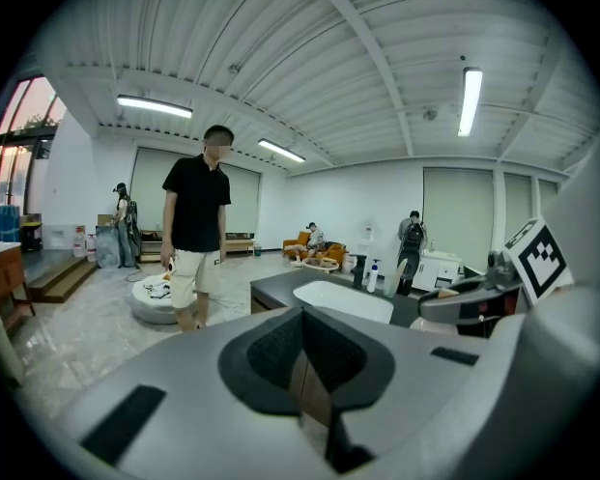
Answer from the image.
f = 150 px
If I'm looking through this camera, how far away is the spot at pixel 380,140 (m)? Number only. Answer: 2.13
If I'm looking through this camera, how far away is the spot at pixel 182,292 (m)? Number only. Answer: 0.77
If I'm looking through this camera, how far away is the spot at pixel 268,243 (m)? Number only. Answer: 4.38
